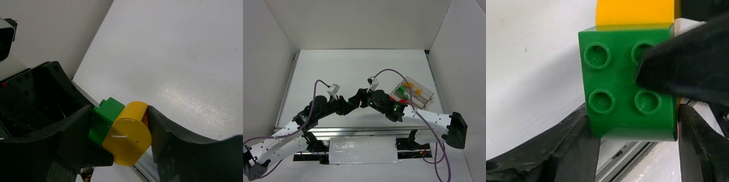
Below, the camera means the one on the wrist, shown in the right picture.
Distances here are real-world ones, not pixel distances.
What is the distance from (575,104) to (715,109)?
22.2 centimetres

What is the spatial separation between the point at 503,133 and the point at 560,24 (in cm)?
12.9

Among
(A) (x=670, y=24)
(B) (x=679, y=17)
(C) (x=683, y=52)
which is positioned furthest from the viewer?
(B) (x=679, y=17)

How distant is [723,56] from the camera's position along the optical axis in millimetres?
91

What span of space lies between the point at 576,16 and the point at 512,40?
0.08 meters

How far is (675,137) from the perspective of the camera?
0.416 feet

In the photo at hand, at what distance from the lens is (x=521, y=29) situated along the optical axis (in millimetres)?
336

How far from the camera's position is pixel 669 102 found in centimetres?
11.6

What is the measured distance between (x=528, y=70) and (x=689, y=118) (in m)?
0.24

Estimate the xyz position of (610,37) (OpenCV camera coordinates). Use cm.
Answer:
(0.1, -1.8, 11.2)

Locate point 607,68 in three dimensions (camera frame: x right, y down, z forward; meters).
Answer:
(0.000, -0.008, 0.117)

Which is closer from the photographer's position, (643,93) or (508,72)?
(643,93)

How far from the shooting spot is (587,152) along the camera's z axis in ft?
0.39

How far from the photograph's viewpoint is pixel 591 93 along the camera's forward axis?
12.0 cm

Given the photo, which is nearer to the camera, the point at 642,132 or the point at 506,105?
the point at 642,132

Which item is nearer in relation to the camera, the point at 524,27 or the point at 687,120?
the point at 687,120

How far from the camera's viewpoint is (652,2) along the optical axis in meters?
0.12

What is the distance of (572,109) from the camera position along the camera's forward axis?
35.4 centimetres

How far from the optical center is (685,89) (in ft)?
0.32

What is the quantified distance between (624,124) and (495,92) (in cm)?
21.9

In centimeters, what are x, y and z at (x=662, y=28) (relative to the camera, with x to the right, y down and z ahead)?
(1.9, -2.1, 10.8)

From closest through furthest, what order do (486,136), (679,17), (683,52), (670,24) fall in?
1. (683,52)
2. (670,24)
3. (679,17)
4. (486,136)
